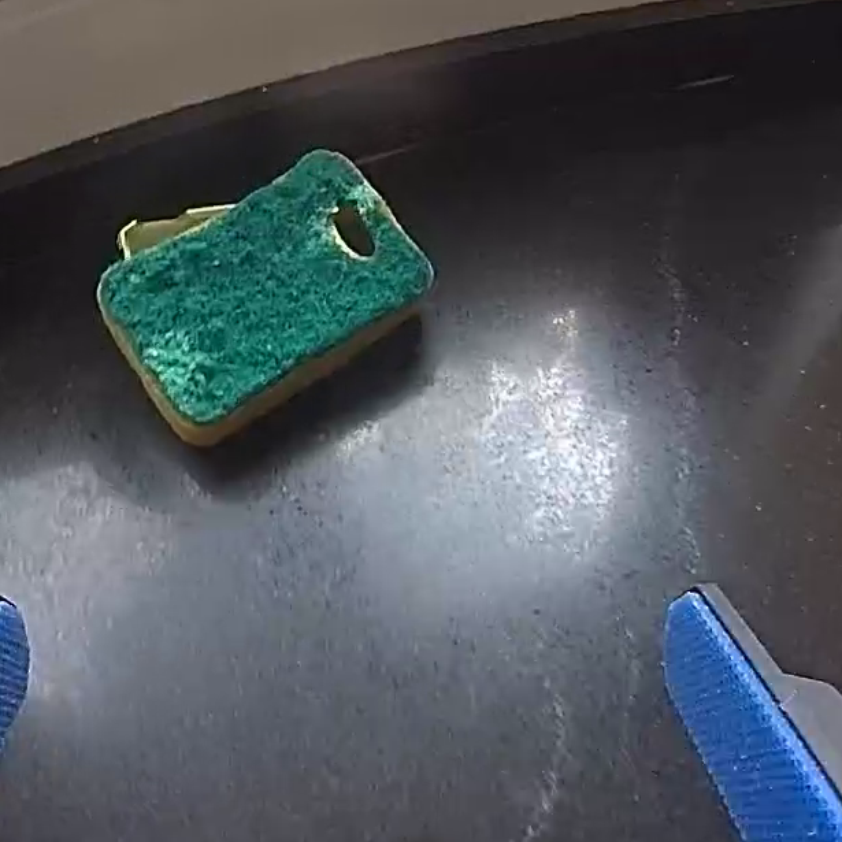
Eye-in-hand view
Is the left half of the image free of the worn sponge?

no

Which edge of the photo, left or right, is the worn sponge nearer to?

left

